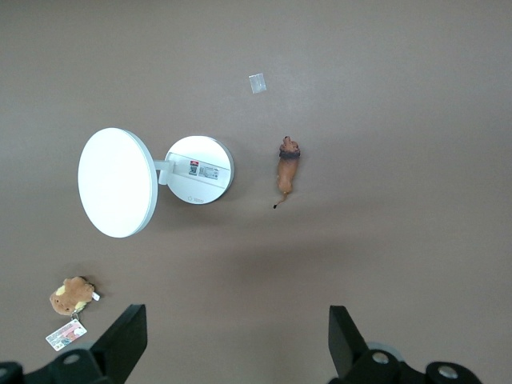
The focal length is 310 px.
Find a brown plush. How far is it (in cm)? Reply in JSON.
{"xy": [70, 299], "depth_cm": 58.1}
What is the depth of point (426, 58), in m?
0.502
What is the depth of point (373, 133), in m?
0.528
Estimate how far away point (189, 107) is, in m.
0.542
